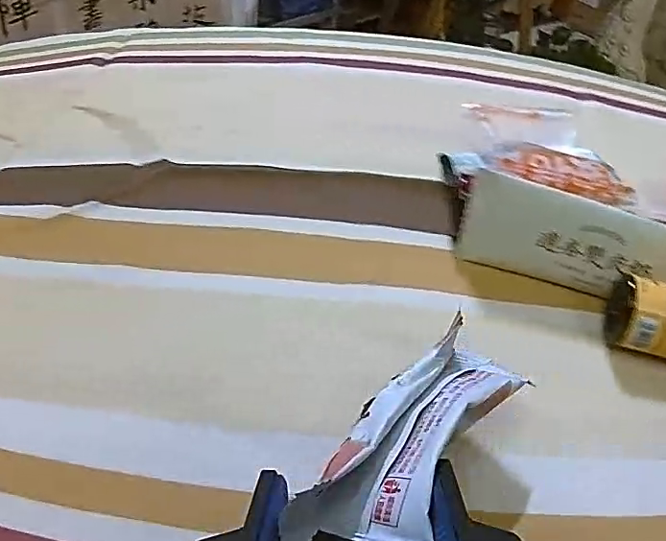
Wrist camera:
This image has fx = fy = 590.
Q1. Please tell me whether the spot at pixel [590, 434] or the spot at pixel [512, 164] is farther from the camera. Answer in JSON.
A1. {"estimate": "spot at pixel [512, 164]"}

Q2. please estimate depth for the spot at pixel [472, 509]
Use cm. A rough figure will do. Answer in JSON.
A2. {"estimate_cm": 13}

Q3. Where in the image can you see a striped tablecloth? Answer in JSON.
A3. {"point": [11, 312]}

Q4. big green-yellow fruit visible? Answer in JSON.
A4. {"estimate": false}

